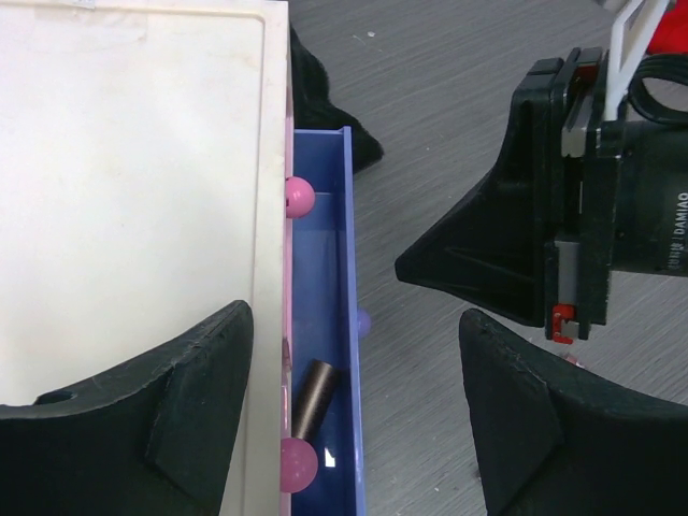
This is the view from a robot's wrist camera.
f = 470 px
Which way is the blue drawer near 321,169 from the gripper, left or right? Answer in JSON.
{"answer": "left"}
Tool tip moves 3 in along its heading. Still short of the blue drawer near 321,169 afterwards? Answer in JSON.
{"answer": true}
